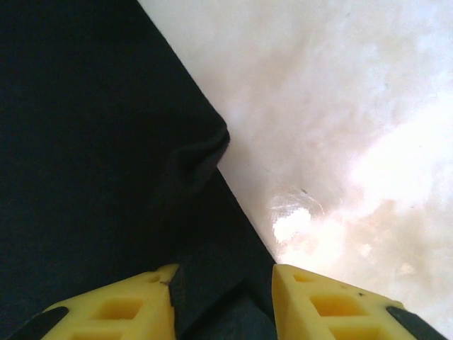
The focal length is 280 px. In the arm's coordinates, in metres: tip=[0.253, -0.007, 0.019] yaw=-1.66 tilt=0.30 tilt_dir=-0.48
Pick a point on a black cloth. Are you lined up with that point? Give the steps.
Black cloth: pixel (115, 193)
Spot straight below the gripper: (222, 254)
Offset right in the image ~ -0.039 m
Offset up in the image ~ 0.027 m
Image right, in the arm's axes = (cos(yaw), sin(yaw)) = (cos(-1.66), sin(-1.66)) = (-0.089, -0.996)
Image up, in the arm's axes = (-sin(yaw), cos(yaw)) = (0.996, -0.089)
Move = offset right * image right + offset up * image up = -0.039 * (-0.089, -0.996) + 0.027 * (0.996, -0.089) = (0.030, 0.036) m
Goal = tip + move = (0.253, -0.007) + (0.030, 0.036) = (0.283, 0.029) m
Length of the move = sqrt(0.030**2 + 0.036**2) = 0.047 m
Lined up (within 0.02 m)? 0.047 >= 0.02, so no
